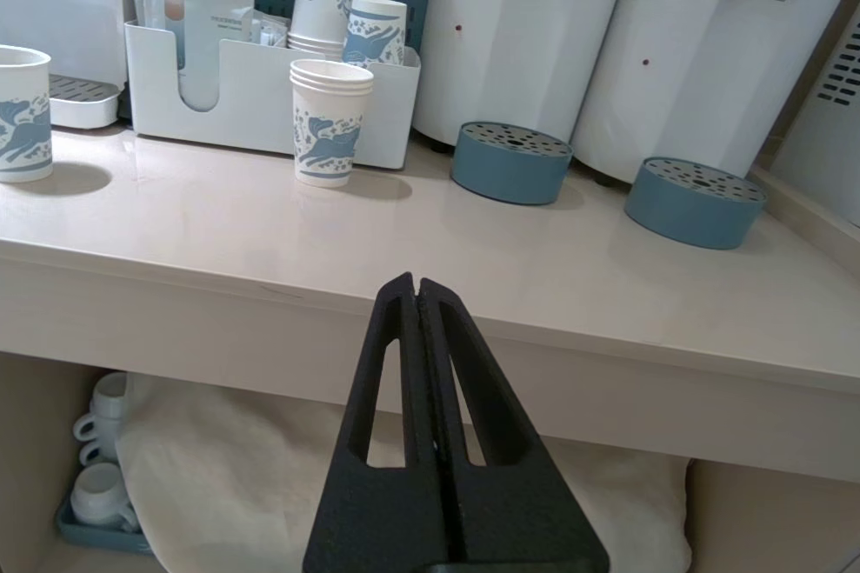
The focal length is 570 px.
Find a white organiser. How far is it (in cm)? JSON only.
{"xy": [249, 120], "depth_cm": 56.5}
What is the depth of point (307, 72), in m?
0.472
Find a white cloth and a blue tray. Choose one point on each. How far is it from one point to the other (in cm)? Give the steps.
White cloth: pixel (225, 449), depth ≈ 67.9 cm
Blue tray: pixel (83, 536), depth ≈ 71.8 cm
Difference across the image ≈ 22.6 cm
Depth difference = 71.8 − 67.9 = 3.9 cm
Straight-line distance = √(difference across the image² + depth difference²) = √(22.6² + 3.9²) = 22.9 cm
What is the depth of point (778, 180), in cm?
70.2
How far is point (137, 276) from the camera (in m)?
0.381
